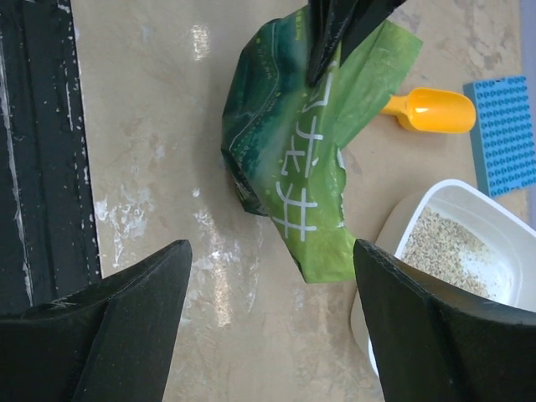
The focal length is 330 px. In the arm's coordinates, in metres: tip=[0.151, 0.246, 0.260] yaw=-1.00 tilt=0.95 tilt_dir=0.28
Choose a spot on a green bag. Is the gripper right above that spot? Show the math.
Green bag: pixel (287, 129)
Spot straight below the gripper: (192, 225)
Error right in the image ≈ 0.048 m
Error up in the image ≈ 0.078 m
Image right, in the arm's axes = (cos(yaw), sin(yaw)) = (cos(-1.00), sin(-1.00)) = (0.540, -0.841)
Image up, in the arm's axes = (-sin(yaw), cos(yaw)) = (0.841, 0.540)
Move = error right · image right + error up · image up = 0.048 · (0.540, -0.841) + 0.078 · (0.841, 0.540) = (0.092, 0.002) m
Goal = tip + move = (0.151, 0.246) + (0.092, 0.002) = (0.243, 0.248) m
Length of the move = √(0.092² + 0.002²) = 0.092 m
Lined up (within 0.02 m)? 0.092 ≥ 0.02, so no
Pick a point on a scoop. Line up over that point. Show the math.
Scoop: pixel (436, 110)
Spot straight below the gripper: (192, 225)
Error right in the image ≈ 0.317 m
Error up in the image ≈ 0.154 m
Image right, in the arm's axes = (cos(yaw), sin(yaw)) = (cos(-1.00), sin(-1.00)) = (0.540, -0.841)
Image up, in the arm's axes = (-sin(yaw), cos(yaw)) = (0.841, 0.540)
Move = error right · image right + error up · image up = 0.317 · (0.540, -0.841) + 0.154 · (0.841, 0.540) = (0.301, -0.183) m
Goal = tip + move = (0.151, 0.246) + (0.301, -0.183) = (0.452, 0.063) m
Length of the move = √(0.301² + (-0.183)²) = 0.352 m
Lined up to begin with (within 0.02 m)? 0.352 ≥ 0.02, so no
